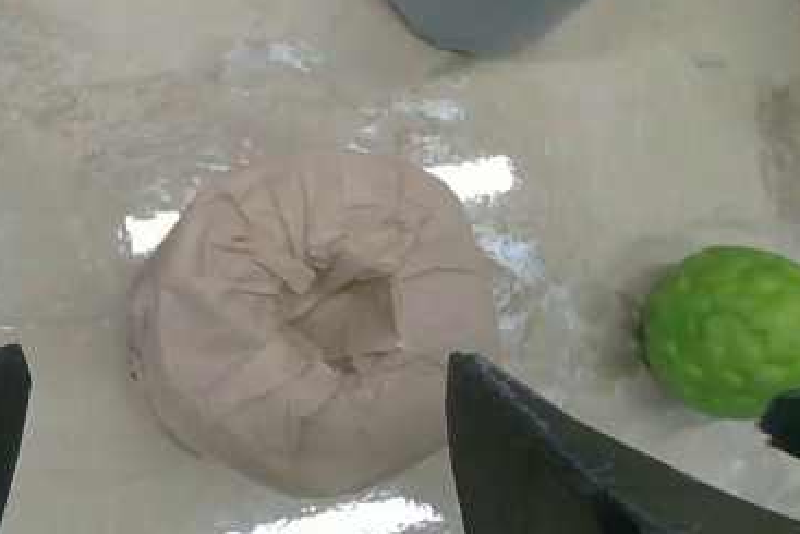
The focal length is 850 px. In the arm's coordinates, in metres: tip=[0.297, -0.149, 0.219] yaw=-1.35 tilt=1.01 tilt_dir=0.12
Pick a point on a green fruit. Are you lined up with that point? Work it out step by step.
Green fruit: pixel (742, 328)
Where the gripper would land, going straight down: (193, 371)
Gap right in the picture: about 0.219 m
Gap up in the picture: about 0.017 m
Picture right, in the arm's axes = (cos(yaw), sin(yaw)) = (cos(-1.35), sin(-1.35)) = (0.219, -0.976)
Picture up, in the arm's axes = (-sin(yaw), cos(yaw)) = (0.976, 0.219)
Move = gap right * picture right + gap up * picture up = 0.219 * (0.219, -0.976) + 0.017 * (0.976, 0.219) = (0.065, -0.210) m
Goal = tip + move = (0.297, -0.149) + (0.065, -0.210) = (0.362, -0.359) m
Distance to move = sqrt(0.065^2 + (-0.210)^2) = 0.220 m
Lined up (within 0.02 m)? 0.220 >= 0.02, so no
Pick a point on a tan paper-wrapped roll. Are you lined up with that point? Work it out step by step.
Tan paper-wrapped roll: pixel (301, 310)
Where the gripper would land, going straight down: (193, 371)
Gap right in the picture: about 0.032 m
Gap up in the picture: about 0.018 m
Picture right, in the arm's axes = (cos(yaw), sin(yaw)) = (cos(-1.35), sin(-1.35)) = (0.219, -0.976)
Picture up, in the arm's axes = (-sin(yaw), cos(yaw)) = (0.976, 0.219)
Move = gap right * picture right + gap up * picture up = 0.032 * (0.219, -0.976) + 0.018 * (0.976, 0.219) = (0.025, -0.027) m
Goal = tip + move = (0.297, -0.149) + (0.025, -0.027) = (0.322, -0.176) m
Distance to move = sqrt(0.025^2 + (-0.027)^2) = 0.037 m
Lined up (within 0.02 m)? 0.037 >= 0.02, so no
